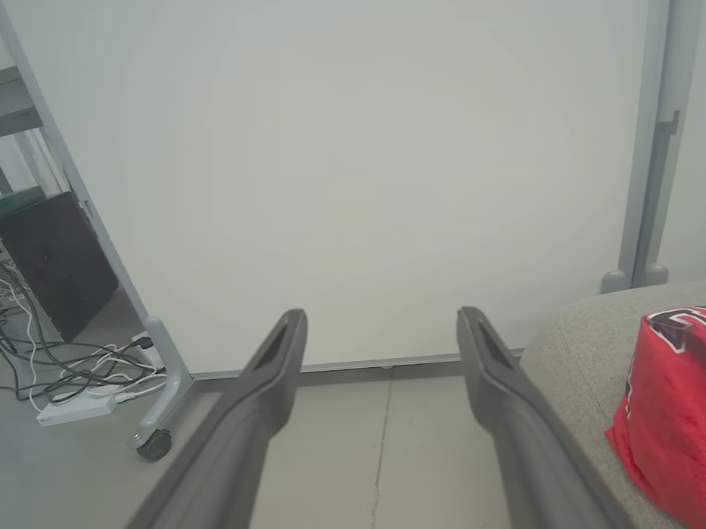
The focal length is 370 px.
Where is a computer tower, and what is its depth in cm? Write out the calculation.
Pixel: (42, 242)
Edges: (6, 217), (67, 340)
Size in pixels = sqrt((67 - 6)**2 + (340 - 217)**2) = 137 px
True size ~ 46.4 cm
Distance from the camera = focal length * true size / size in pixels = 370 * 46.4 / 137 = 125.3 cm
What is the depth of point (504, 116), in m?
0.586
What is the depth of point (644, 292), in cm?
42.3
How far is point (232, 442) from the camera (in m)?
0.067
